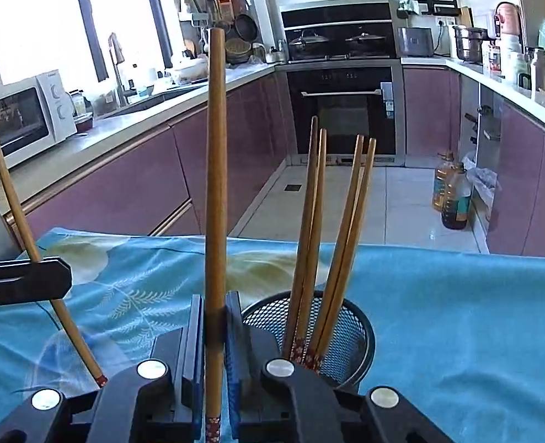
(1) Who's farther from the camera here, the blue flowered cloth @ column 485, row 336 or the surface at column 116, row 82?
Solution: The more distant is the surface at column 116, row 82.
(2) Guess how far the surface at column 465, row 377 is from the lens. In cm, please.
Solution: Close to 23.1 centimeters.
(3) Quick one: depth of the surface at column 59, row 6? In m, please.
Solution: Depth: 1.224 meters.
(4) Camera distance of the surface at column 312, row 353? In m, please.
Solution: Roughly 0.206 meters.
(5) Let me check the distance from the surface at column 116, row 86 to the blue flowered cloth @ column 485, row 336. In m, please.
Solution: 1.697 meters
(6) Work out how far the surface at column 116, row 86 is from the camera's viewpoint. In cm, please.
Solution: 143.7 centimeters or so.
